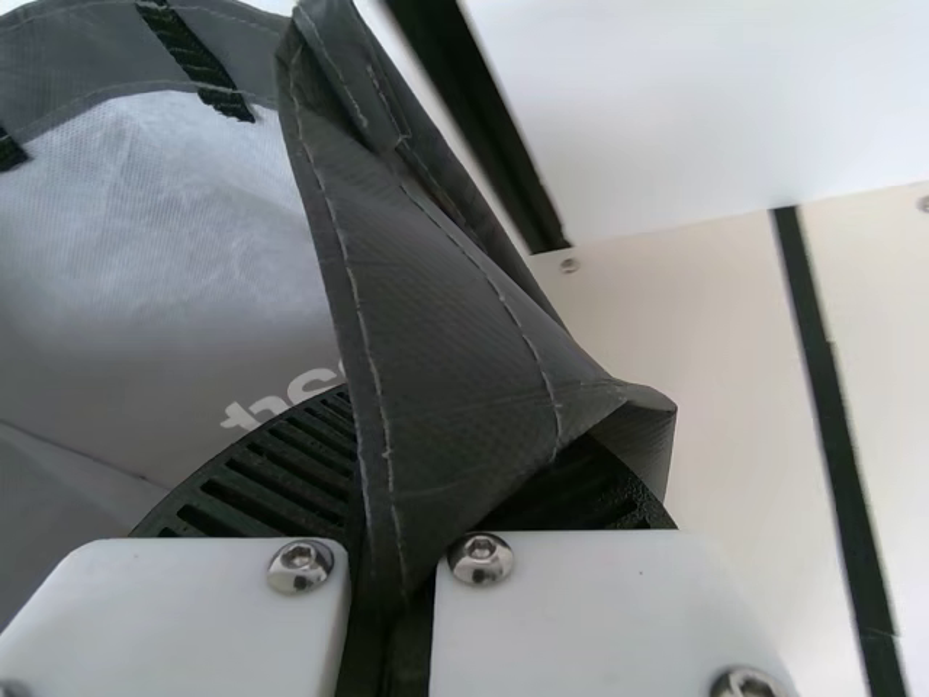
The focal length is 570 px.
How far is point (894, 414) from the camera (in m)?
0.354
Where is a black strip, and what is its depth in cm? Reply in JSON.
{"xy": [433, 25], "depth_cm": 30.6}
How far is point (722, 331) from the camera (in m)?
0.418
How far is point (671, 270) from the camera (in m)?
0.453
